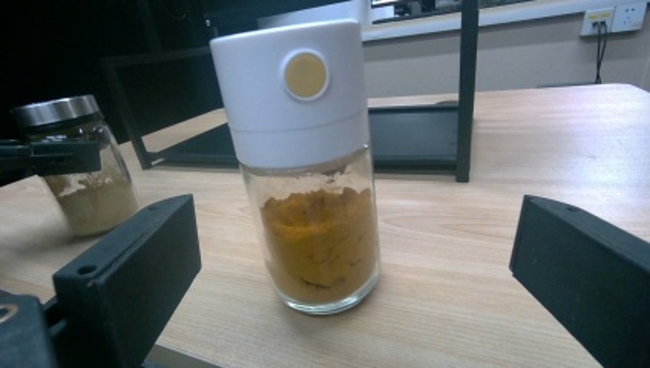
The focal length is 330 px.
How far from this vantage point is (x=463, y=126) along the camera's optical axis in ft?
0.847

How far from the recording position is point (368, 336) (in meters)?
0.153

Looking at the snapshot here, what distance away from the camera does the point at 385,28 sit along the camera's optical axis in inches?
62.31

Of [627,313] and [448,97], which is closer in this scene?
[627,313]

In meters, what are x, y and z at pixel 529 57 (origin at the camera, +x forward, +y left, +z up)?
(1.391, -0.866, 0.538)

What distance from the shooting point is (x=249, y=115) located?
4.93 inches

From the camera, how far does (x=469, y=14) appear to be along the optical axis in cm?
22.6

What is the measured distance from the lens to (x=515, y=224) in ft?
0.713

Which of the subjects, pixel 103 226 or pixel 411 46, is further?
pixel 411 46

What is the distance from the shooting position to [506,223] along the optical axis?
0.722 ft

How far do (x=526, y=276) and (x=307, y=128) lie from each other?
0.274ft

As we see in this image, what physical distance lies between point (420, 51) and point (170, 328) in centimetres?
164.3

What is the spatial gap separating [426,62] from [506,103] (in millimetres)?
1163

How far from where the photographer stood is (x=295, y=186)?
0.440 feet

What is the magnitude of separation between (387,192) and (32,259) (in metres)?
0.292

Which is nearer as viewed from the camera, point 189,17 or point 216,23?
point 216,23

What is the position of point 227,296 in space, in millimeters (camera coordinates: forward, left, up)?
(192, 56, -64)

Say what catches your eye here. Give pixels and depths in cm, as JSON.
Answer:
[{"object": "white lid", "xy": [307, 154], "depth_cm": 12.7}, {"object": "steel-lidded jar", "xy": [97, 203], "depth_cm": 28.3}, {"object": "black two-tier rack", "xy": [414, 134], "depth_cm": 38.9}]
